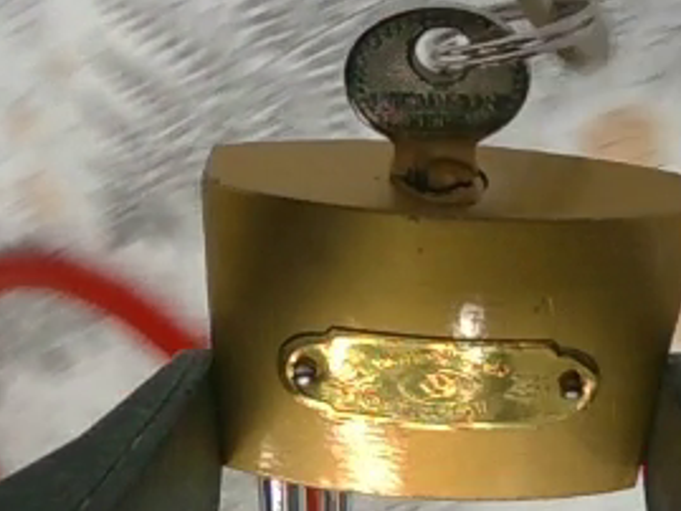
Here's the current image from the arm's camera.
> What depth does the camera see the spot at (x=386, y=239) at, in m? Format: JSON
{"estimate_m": 0.122}
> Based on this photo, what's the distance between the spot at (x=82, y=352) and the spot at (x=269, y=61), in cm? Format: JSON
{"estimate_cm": 15.0}
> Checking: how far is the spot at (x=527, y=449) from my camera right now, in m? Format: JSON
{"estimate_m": 0.133}
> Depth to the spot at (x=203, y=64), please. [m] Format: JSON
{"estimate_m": 0.320}
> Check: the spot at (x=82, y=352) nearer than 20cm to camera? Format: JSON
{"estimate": false}
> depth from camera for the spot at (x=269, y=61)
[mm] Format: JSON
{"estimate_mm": 308}
